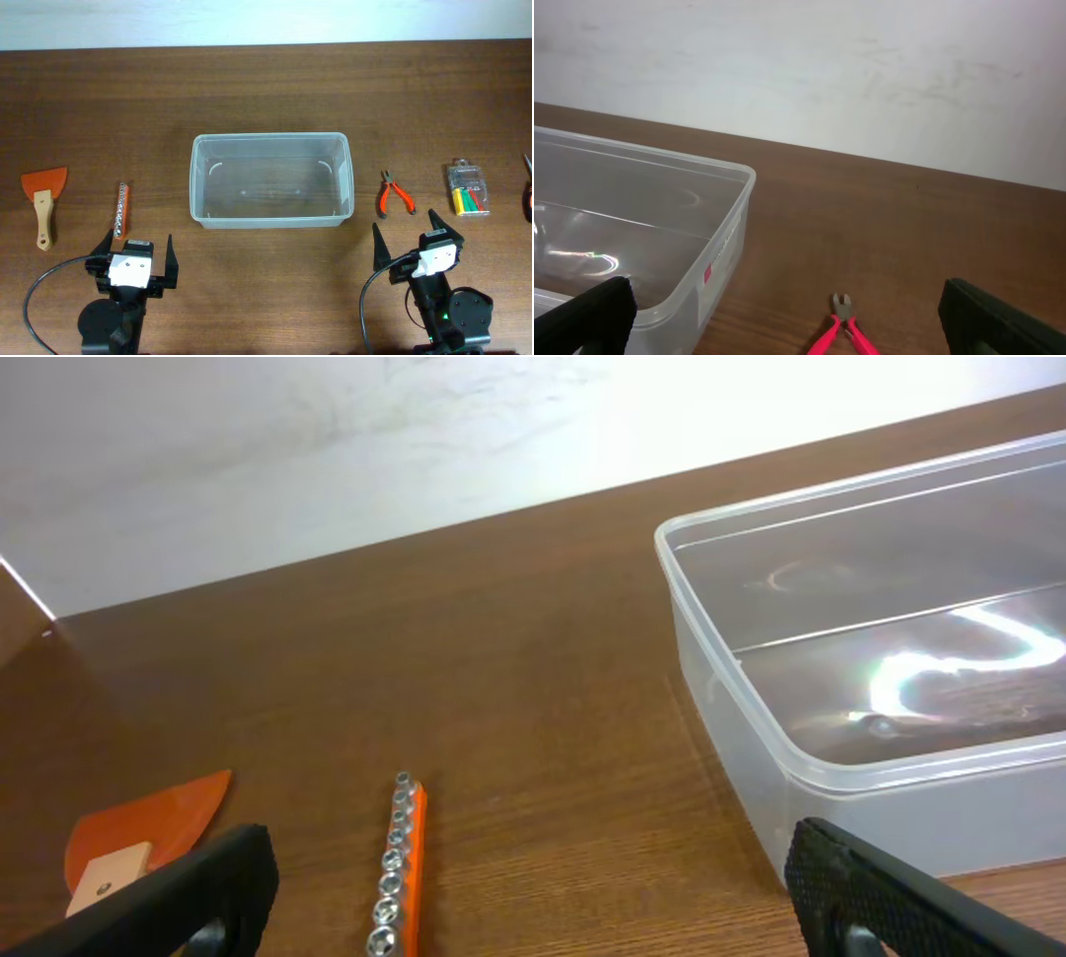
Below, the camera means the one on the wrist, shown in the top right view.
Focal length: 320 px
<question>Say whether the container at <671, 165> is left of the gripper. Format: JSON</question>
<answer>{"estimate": true}</answer>
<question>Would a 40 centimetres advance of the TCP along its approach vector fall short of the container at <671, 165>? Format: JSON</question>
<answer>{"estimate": false}</answer>
